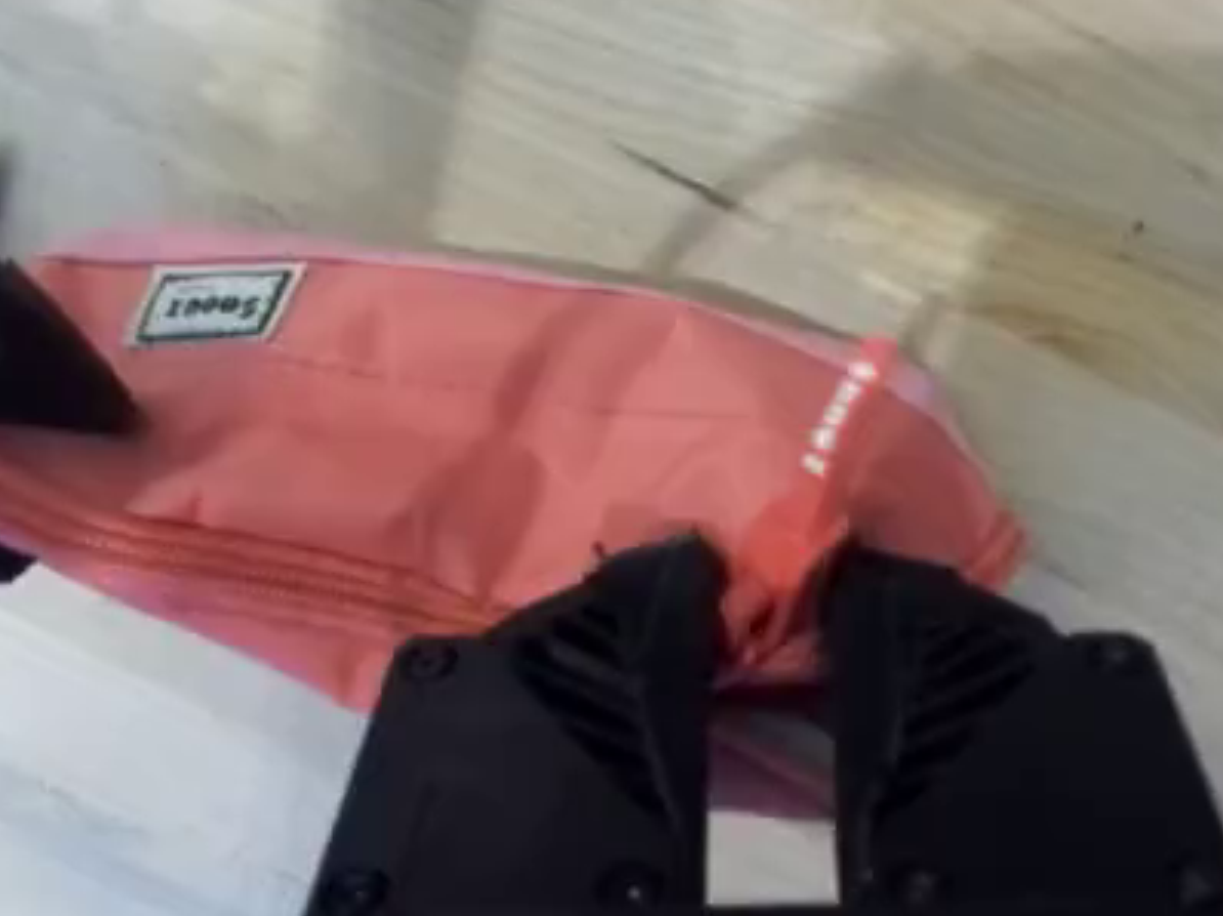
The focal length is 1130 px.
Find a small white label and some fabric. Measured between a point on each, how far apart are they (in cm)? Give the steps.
Small white label: at (213, 299), depth ≈ 23.6 cm
Fabric: at (290, 545), depth ≈ 21.5 cm
Offset in the image plane ≈ 5.6 cm
Depth offset = 23.6 - 21.5 = 2.1 cm
Straight-line distance = sqrt(offset in the image plane^2 + depth offset^2) = sqrt(5.6^2 + 2.1^2) = 6.0 cm
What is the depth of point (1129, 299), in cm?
24.8
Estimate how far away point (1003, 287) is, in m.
0.250
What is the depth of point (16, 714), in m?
0.314
